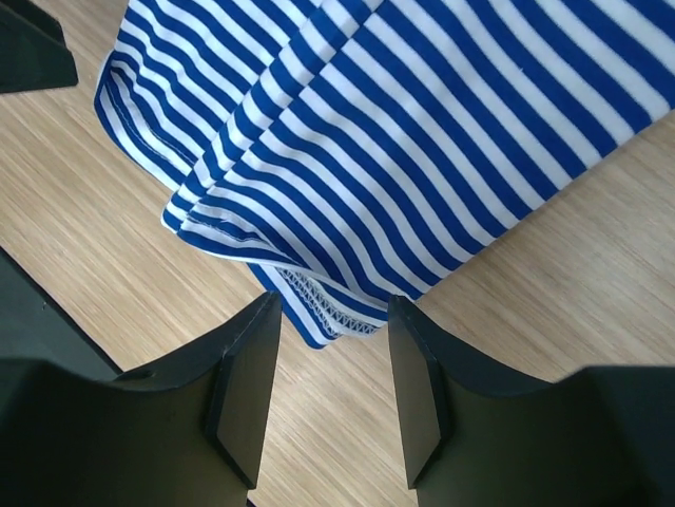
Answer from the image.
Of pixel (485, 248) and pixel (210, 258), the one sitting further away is pixel (210, 258).
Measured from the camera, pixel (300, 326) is one hundred seventy-four millimetres away.
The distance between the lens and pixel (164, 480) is sixty-one millimetres.
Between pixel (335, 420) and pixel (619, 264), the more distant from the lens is pixel (335, 420).
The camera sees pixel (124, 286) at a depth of two hundred forty-five millimetres.
